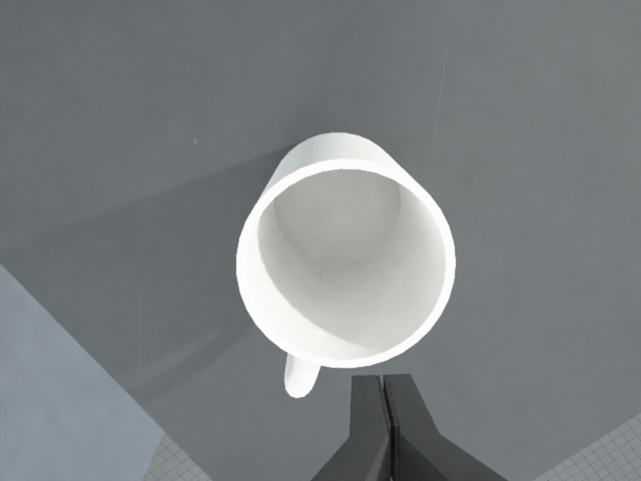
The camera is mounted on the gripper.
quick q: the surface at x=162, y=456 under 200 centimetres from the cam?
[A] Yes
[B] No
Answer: A
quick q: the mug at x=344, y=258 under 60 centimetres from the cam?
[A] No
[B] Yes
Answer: B
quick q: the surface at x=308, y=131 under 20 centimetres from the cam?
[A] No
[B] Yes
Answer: A
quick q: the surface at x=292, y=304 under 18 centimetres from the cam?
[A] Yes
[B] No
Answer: B
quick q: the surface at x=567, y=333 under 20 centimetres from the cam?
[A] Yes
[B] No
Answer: B
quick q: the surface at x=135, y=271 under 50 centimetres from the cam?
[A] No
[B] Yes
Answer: B
